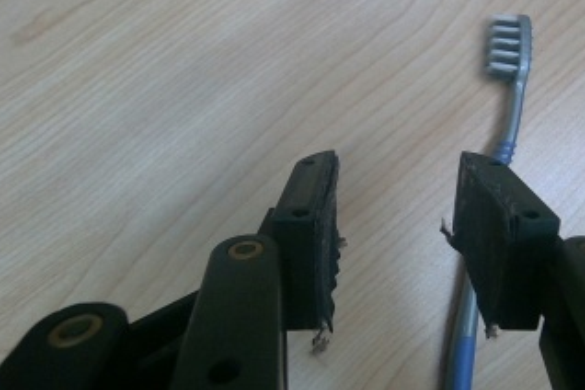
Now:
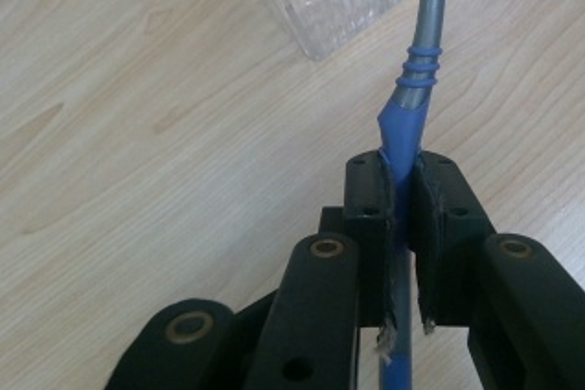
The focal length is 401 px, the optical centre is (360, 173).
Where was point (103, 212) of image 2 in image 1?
out of view
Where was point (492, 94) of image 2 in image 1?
[435, 16]
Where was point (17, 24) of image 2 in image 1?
out of view
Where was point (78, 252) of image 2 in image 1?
out of view
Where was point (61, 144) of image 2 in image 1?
out of view
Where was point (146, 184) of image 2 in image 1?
[8, 111]
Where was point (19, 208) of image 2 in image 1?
out of view
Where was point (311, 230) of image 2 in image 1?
[224, 169]
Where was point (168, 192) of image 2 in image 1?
[40, 121]
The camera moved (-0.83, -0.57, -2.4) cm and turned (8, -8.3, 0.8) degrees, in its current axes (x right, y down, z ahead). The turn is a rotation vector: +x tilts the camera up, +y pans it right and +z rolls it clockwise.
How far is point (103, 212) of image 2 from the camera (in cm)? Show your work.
Match in image 1: out of view, so can't triangulate
Depth by eye ≈ 21.5 cm
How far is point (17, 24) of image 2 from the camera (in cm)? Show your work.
Match in image 1: out of view, so can't triangulate
Depth by eye ≈ 24.7 cm
